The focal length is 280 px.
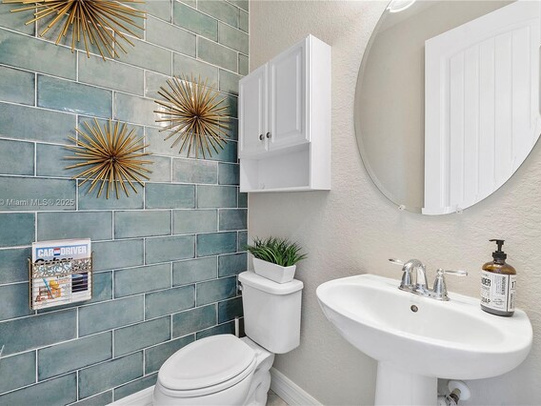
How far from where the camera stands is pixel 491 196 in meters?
0.94

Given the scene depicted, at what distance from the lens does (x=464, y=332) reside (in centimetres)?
88

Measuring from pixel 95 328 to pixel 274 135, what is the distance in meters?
1.31

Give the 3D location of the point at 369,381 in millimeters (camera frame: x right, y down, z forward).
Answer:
(423, 773, 1245)

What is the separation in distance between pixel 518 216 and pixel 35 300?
1803 mm

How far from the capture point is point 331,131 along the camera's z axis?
139cm

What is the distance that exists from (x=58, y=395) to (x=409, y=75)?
2052mm

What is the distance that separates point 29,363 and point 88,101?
3.95 feet

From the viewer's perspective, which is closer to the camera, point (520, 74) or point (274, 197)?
point (520, 74)

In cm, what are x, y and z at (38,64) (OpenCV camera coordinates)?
(-102, -61, 119)

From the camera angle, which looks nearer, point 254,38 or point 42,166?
point 42,166

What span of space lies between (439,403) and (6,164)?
186 cm

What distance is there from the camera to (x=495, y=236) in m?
0.93

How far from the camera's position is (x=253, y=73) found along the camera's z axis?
162 cm

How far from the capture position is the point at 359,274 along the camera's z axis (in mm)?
1291

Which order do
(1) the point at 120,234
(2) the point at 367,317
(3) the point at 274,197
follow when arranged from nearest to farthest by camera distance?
(2) the point at 367,317 < (1) the point at 120,234 < (3) the point at 274,197

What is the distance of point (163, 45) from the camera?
1.55m

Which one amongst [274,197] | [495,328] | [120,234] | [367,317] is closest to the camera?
[495,328]

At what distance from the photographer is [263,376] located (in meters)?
1.55

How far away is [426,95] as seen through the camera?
1.10m

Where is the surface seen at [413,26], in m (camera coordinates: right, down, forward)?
(0.55, -0.69, 1.13)

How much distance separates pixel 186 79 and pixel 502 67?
145cm

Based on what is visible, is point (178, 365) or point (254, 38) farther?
point (254, 38)
